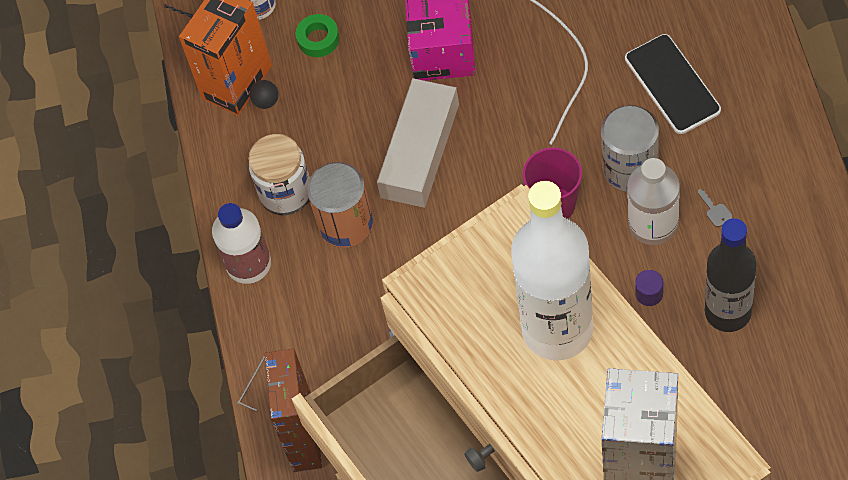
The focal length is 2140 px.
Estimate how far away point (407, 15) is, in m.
2.89
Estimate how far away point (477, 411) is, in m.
2.24
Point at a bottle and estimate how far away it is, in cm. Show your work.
Location: (653, 202)
Edge pixels: (628, 201), (678, 201)
Size in pixels = 678 - 628 = 50 px
Actual size ≈ 6.3 cm
Distance = focal length · actual size / size in pixels = 2140 · 6.3 / 50 = 269.6 cm
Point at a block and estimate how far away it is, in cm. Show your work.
Location: (418, 143)
Edge pixels: (398, 201), (437, 83)
Size in pixels = √((437 - 398)² + (201 - 83)²) = 124 px
Actual size ≈ 17.1 cm
Distance = focal length · actual size / size in pixels = 2140 · 17.1 / 124 = 295.1 cm
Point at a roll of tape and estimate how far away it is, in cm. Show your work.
Location: (312, 26)
Edge pixels: (296, 35), (338, 35)
Size in pixels = 338 - 296 = 42 px
Actual size ≈ 5.9 cm
Distance = focal length · actual size / size in pixels = 2140 · 5.9 / 42 = 300.6 cm
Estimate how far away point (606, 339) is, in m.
2.25
